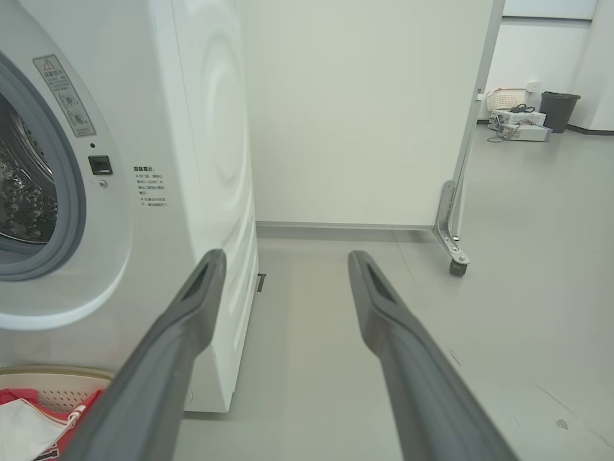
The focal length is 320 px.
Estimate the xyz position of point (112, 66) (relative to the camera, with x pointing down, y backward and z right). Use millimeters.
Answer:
(-145, -257, -170)

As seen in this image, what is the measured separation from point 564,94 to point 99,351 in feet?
11.024

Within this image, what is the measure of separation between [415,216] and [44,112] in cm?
97.5

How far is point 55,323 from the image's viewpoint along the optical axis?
0.410m

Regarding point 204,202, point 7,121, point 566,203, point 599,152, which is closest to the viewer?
point 204,202

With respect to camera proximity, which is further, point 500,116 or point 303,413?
point 500,116

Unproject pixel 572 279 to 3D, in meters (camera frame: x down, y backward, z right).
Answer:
(0.138, -0.949, 0.746)

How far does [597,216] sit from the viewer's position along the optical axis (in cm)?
131.3

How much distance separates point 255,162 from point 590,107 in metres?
2.957

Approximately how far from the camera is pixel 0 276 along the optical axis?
15.15 inches

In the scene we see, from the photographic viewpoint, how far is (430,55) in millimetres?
809

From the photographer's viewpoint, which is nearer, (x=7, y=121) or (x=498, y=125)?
(x=7, y=121)

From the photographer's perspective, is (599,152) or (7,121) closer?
(7,121)

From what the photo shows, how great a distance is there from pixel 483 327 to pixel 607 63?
2.839m

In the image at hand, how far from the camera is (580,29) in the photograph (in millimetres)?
2598

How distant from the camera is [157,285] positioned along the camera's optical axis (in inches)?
14.81

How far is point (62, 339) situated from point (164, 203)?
0.963 ft

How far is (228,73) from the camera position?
1.635 feet

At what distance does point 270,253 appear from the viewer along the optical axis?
1018 millimetres

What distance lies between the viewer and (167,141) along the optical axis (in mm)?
292

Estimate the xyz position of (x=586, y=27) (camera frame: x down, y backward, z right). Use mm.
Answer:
(-1604, -2588, 2216)

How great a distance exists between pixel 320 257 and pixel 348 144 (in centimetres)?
35.2

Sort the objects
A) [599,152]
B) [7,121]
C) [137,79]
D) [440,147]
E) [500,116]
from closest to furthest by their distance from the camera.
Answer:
1. [137,79]
2. [7,121]
3. [440,147]
4. [599,152]
5. [500,116]
